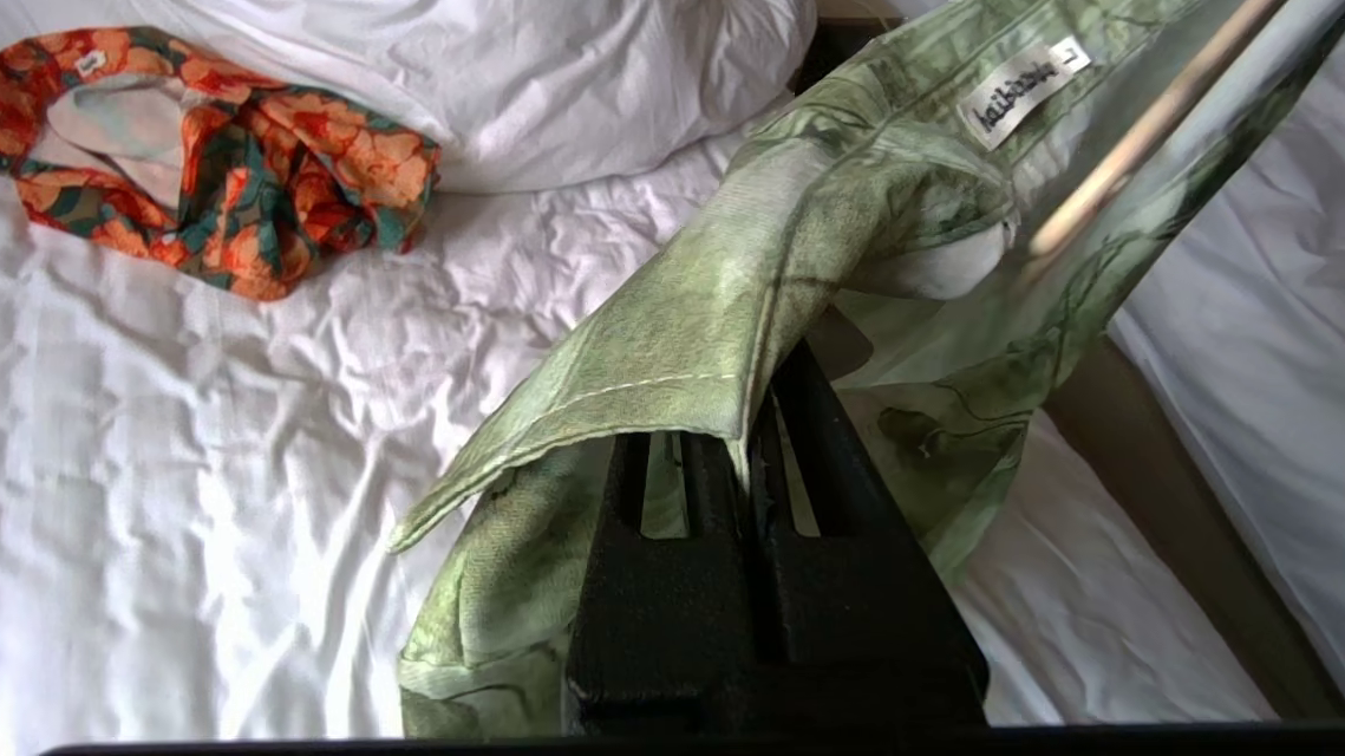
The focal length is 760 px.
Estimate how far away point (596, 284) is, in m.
0.823
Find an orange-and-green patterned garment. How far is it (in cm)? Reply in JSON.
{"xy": [210, 167], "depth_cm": 69.9}
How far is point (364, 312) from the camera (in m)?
0.742
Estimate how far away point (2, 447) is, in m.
0.586
